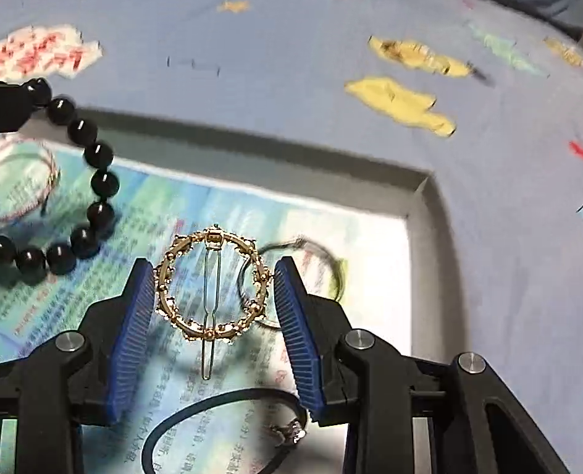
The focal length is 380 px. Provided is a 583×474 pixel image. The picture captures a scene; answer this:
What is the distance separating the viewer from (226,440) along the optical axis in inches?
4.99

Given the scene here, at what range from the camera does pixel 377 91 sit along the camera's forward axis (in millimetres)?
309

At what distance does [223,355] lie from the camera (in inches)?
5.87

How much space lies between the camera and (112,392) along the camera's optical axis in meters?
0.068

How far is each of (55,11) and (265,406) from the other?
0.514 meters

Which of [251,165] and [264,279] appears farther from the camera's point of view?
[251,165]

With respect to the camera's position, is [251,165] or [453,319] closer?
[453,319]

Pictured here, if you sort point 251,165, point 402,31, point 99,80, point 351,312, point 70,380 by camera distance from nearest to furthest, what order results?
1. point 70,380
2. point 351,312
3. point 251,165
4. point 99,80
5. point 402,31

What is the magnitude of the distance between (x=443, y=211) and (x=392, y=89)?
191 mm

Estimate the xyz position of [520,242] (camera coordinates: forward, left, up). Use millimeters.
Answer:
(217, -151, -10)

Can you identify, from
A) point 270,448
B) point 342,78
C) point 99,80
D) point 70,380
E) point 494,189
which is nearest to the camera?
point 70,380

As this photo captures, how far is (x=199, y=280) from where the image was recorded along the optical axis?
169mm

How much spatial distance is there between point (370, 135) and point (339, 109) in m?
0.036

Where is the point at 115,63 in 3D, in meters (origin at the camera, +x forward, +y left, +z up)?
(0.288, 0.155, 0.155)

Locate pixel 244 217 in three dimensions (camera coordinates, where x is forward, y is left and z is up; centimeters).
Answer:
(19.7, 2.4, 1.0)

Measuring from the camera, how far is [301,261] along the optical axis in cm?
18.4

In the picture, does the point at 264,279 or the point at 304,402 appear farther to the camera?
the point at 264,279

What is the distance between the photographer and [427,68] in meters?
0.369

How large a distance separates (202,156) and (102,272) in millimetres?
83

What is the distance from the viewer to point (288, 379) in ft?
0.482

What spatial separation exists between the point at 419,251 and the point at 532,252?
99mm

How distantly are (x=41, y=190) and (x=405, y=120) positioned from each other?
0.265 m

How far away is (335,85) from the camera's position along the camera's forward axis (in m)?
0.305
